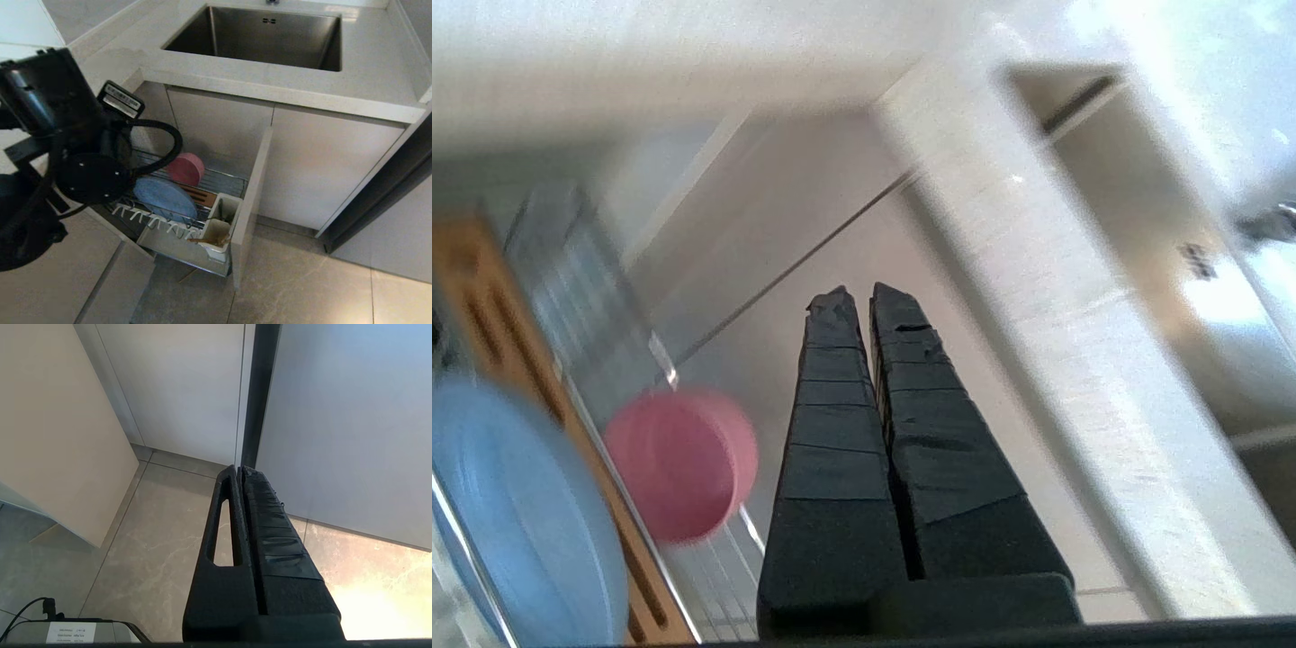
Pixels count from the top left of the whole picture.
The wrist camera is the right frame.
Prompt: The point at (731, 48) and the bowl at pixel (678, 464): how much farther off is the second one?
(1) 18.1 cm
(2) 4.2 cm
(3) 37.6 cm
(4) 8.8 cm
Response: (1) 18.1 cm

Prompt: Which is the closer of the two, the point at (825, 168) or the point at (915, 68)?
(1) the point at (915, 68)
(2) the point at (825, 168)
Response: (1) the point at (915, 68)

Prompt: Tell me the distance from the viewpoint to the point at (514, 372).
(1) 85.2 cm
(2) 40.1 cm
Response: (2) 40.1 cm

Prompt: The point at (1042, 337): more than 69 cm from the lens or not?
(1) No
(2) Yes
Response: (1) No

